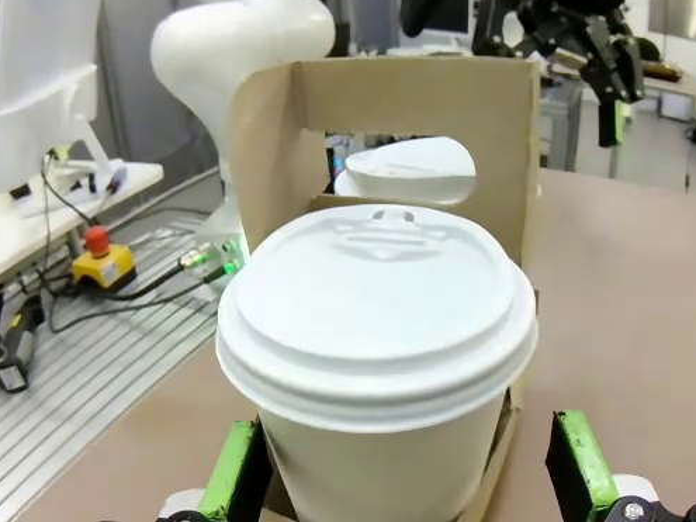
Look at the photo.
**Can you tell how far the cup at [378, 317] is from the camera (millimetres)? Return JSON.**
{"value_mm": 110}

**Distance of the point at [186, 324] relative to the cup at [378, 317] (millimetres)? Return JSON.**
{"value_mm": 621}

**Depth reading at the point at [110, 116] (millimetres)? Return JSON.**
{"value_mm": 3179}

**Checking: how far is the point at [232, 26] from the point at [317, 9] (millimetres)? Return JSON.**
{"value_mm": 129}

